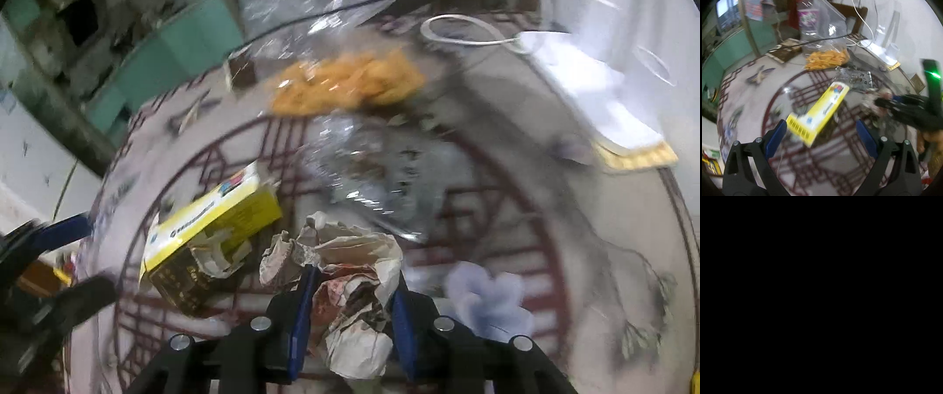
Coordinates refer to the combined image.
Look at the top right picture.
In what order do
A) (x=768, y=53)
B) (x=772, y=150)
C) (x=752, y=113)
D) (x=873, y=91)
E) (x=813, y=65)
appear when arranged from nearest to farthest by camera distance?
(x=772, y=150) < (x=873, y=91) < (x=752, y=113) < (x=813, y=65) < (x=768, y=53)

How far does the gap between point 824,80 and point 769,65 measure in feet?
0.740

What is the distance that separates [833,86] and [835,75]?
0.092 meters

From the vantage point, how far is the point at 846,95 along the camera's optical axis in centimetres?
24.9

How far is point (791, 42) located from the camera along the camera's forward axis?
33.0 centimetres

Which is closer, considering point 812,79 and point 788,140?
point 788,140

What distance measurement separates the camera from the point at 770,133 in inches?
3.09

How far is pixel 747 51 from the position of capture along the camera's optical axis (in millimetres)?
1505

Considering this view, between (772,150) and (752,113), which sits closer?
(772,150)

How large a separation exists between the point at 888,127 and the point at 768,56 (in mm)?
520

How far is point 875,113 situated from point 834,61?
19.1 cm

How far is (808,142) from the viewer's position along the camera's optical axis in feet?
0.481

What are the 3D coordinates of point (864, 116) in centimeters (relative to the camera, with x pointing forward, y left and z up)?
(21.9, -10.9, -5.6)

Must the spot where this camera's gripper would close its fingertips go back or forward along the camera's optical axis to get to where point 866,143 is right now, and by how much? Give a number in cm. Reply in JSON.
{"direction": "back", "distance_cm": 5.2}

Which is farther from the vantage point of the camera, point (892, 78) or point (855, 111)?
point (892, 78)

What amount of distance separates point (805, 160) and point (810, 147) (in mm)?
33

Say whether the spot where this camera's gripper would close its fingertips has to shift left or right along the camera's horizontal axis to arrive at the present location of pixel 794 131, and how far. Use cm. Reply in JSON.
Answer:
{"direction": "left", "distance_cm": 5.2}

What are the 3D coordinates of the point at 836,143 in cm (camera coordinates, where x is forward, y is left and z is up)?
(18.5, -3.2, -10.9)

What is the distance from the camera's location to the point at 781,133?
0.305 ft

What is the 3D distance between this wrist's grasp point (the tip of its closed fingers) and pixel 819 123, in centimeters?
3.1

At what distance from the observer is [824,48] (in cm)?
25.6

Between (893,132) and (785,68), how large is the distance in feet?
1.313

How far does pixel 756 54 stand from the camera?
0.678 meters

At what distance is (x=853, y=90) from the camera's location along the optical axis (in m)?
0.257

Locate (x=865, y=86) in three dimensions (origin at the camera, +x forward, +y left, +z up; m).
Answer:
(0.250, -0.129, 0.023)

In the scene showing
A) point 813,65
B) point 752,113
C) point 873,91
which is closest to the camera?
point 873,91

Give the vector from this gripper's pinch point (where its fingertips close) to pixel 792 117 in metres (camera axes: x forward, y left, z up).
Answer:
(0.044, 0.059, -0.010)
